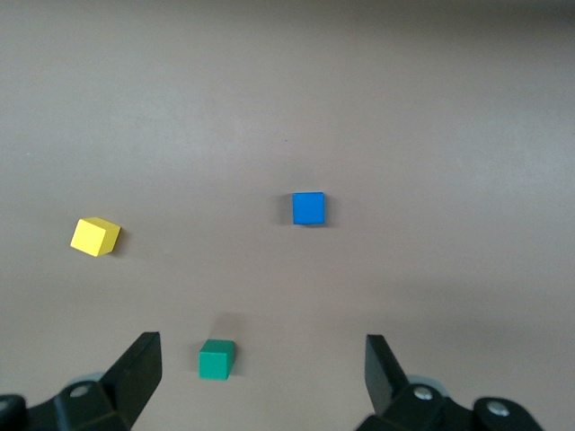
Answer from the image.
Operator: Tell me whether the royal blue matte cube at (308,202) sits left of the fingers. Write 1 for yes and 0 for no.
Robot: 0
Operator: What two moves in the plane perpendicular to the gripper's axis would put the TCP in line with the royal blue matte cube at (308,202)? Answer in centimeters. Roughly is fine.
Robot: Right by 4 cm, up by 4 cm.
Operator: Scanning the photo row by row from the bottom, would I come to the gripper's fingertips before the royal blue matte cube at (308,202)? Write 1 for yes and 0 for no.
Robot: 1.
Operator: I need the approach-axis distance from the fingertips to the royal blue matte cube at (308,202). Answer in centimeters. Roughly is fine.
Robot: 39 cm.
